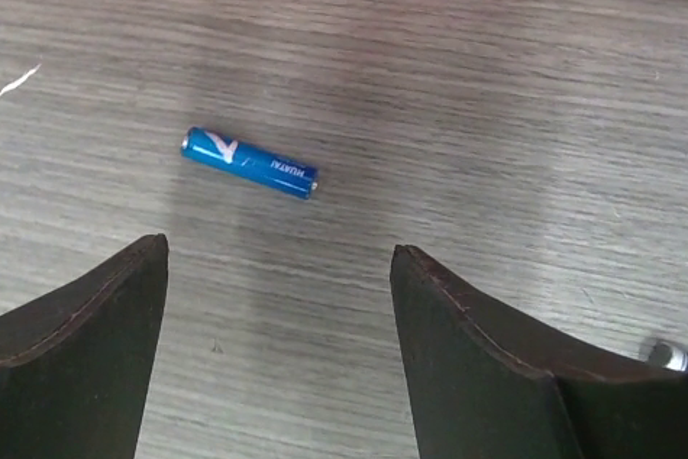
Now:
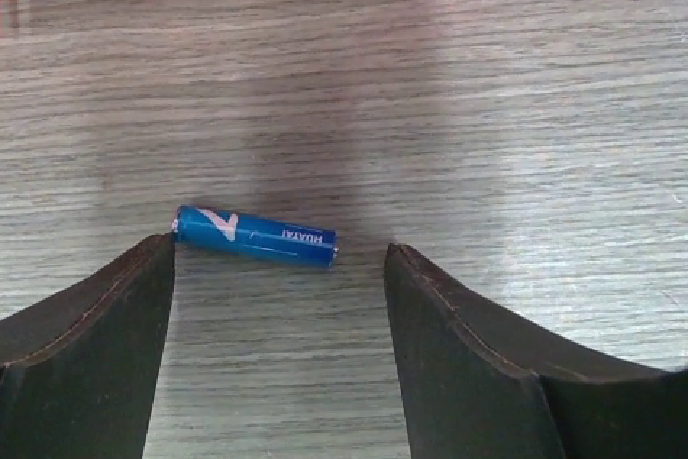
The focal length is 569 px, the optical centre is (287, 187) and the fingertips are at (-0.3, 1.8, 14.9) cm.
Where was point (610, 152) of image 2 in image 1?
[568, 159]
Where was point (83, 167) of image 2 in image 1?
[125, 69]
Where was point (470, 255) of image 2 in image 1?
[425, 217]
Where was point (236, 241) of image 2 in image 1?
[232, 163]
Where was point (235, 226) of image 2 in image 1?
[234, 151]
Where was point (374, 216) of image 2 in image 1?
[353, 165]
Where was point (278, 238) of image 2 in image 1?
[268, 166]
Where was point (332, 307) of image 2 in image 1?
[299, 232]
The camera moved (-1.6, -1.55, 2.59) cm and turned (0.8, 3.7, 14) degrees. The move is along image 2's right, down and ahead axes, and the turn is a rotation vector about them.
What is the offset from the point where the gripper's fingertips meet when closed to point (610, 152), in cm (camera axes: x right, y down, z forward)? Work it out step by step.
Match in image 1: (568, 159)
Lens distortion: small
With the camera's turn undone = (568, 159) rotated by (-0.8, -3.7, -14) degrees = (510, 107)
Parallax in x = 510 - 610 = -100 px
Pixels from centre = 510 - 287 = 223 px
Depth = (focal length · move right - pixels from centre · move ahead) / parallax = (569 · (-1.6) - 223 · 2.59) / (-100) = (-910.4 - 577.57) / (-100) = -1487.97 / (-100) = 14.9 cm
Right of the camera = (x - centre x) · depth / focal length = (610 - 287) · 14.9 / 569 = 8.5 cm
Down from the camera = (y - centre y) · depth / focal length = (152 - 187) · 14.9 / 569 = -0.9 cm
From the fingertips = (right, down, depth) - fingertips = (8.5, -0.9, 14.9) - (-0.3, 1.8, 14.9) = (8.8, -2.7, 0.0) cm
Would the fingertips close on that exact spot? no
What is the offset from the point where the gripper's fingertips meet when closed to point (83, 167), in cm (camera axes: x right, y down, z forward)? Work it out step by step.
Match in image 1: (125, 69)
Lens distortion: small
With the camera's turn undone = (125, 69) rotated by (-0.8, -3.7, -14) degrees = (62, 123)
Parallax in y = 123 - 167 = -44 px
Pixels from centre = 123 - 187 = -64 px
Depth = (focal length · move down - pixels from centre · move ahead) / parallax = (569 · (-1.55) - (-64) · 2.59) / (-44) = (-881.95 - (-165.76)) / (-44) = -716.19 / (-44) = 16.3 cm
Right of the camera = (x - centre x) · depth / focal length = (83 - 287) · 16.3 / 569 = -5.8 cm
Down from the camera = (y - centre y) · depth / focal length = (167 - 187) · 16.3 / 569 = -0.6 cm
From the fingertips = (right, down, depth) - fingertips = (-5.8, -0.6, 16.3) - (-0.3, 1.8, 14.9) = (-5.5, -2.4, 1.4) cm
Would the fingertips close on that exact spot? no
